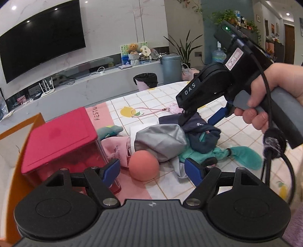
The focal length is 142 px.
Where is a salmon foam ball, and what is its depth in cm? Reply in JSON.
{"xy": [144, 165], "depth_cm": 20.8}
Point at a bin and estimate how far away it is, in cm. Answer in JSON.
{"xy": [146, 81], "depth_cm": 136.3}
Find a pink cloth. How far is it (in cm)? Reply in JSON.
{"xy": [115, 148], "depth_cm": 24.0}
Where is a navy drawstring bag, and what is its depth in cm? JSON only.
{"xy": [201, 131], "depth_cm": 24.3}
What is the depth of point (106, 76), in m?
1.488
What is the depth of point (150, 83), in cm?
138.4
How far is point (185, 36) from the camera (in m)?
1.900
